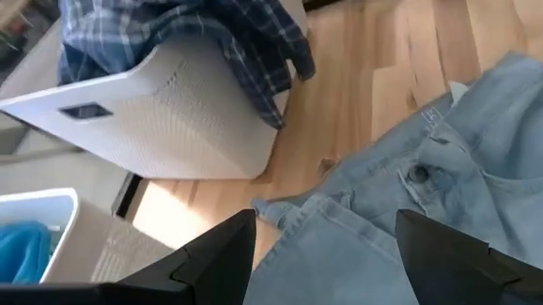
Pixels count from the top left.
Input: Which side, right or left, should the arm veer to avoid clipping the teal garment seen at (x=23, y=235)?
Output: Right.
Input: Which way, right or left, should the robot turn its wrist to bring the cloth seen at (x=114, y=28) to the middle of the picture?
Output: Left.
